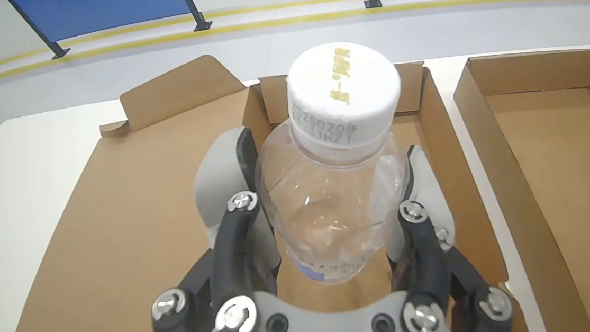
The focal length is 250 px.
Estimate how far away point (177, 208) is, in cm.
24.8
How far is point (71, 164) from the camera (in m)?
0.356
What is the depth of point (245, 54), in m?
1.858
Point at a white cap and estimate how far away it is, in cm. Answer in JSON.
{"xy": [343, 88], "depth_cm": 7.7}
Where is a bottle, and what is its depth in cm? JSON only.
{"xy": [331, 173], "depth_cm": 9.4}
